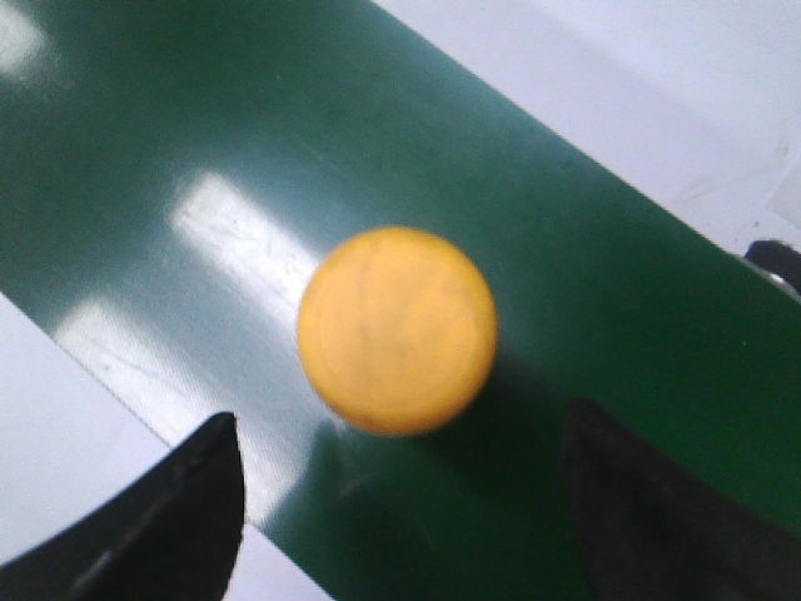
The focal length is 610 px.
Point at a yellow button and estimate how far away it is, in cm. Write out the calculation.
Position in the image: (398, 318)
Opposite edges: (326, 259), (470, 402)
Size in pixels = √((470 − 326)² + (402 − 259)²) = 203 px
Real size ≈ 4.0 cm
Depth = focal length × real size ÷ size in pixels = 610 × 4.0 ÷ 203 = 12.0 cm
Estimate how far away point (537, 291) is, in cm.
18.6
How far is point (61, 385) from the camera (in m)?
0.263
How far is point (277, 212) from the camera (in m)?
0.196
